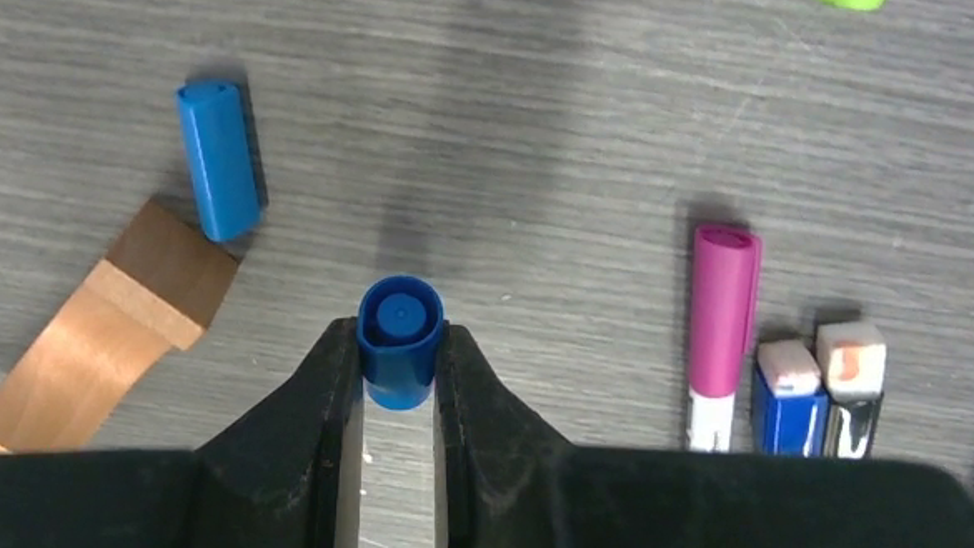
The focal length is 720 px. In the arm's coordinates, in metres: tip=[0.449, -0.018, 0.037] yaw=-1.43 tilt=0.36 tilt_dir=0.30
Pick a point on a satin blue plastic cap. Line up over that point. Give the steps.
Satin blue plastic cap: at (398, 312)
Going straight down, the gripper lands at: (393, 335)
Offset right in the picture ≈ 0.002 m
Offset up in the picture ≈ 0.016 m
Picture right, in the arm's axes = (cos(yaw), sin(yaw)) = (cos(-1.43), sin(-1.43)) = (0.140, -0.990)
Picture up, in the arm's axes = (-sin(yaw), cos(yaw)) = (0.990, 0.140)
Move = offset right * picture right + offset up * picture up = 0.002 * (0.140, -0.990) + 0.016 * (0.990, 0.140) = (0.016, 0.000) m
Goal = tip + move = (0.449, -0.018) + (0.016, 0.000) = (0.465, -0.018) m
Distance to move = sqrt(0.016^2 + 0.000^2) = 0.016 m
Lined up before the move (within 0.02 m)? 0.016 < 0.02, so yes
